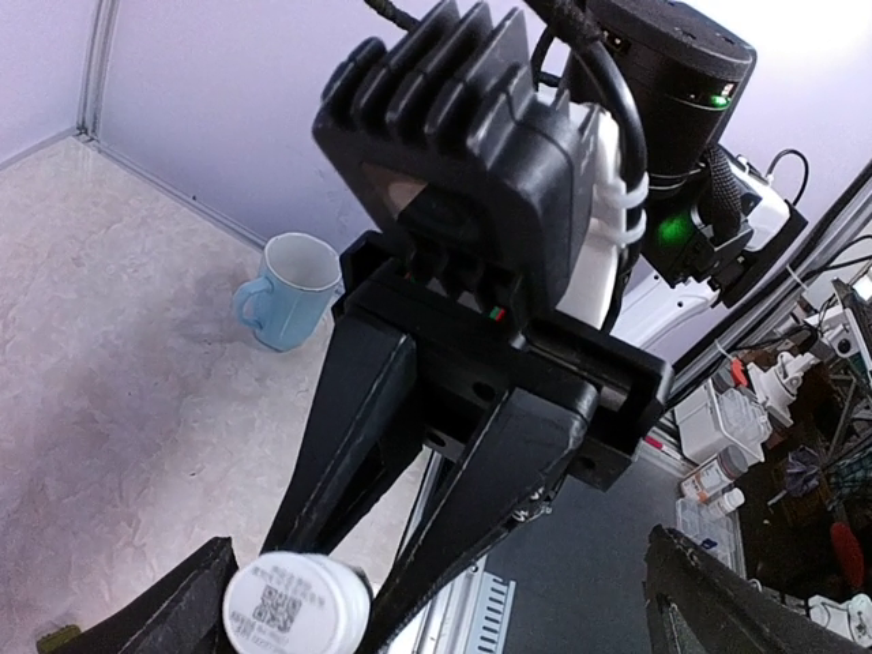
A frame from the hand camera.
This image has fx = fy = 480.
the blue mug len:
124 mm
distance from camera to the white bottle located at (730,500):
644 mm
